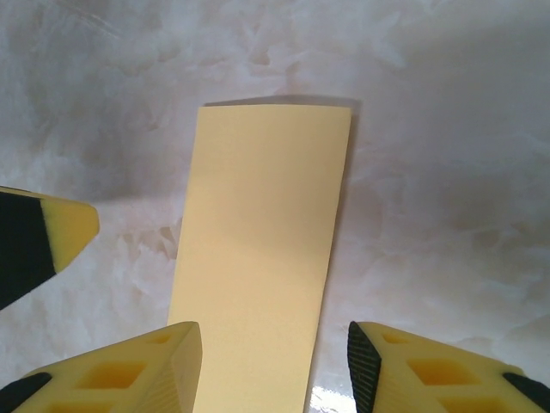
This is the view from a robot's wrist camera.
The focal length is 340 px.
- camera depth of the yellow paper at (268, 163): 17.5 cm
- Wrist camera up/down from the gripper's centerline toward the yellow paper: Up
- fingertip-to-yellow paper lateral offset: 0.4 cm left
